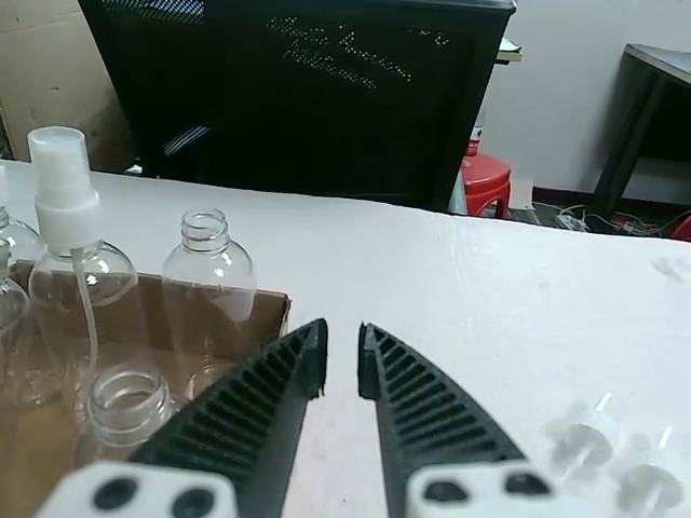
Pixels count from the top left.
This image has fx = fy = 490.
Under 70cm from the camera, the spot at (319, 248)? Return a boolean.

true

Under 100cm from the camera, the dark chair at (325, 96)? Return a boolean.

true

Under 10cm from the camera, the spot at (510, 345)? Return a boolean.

false

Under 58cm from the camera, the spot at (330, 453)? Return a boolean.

true

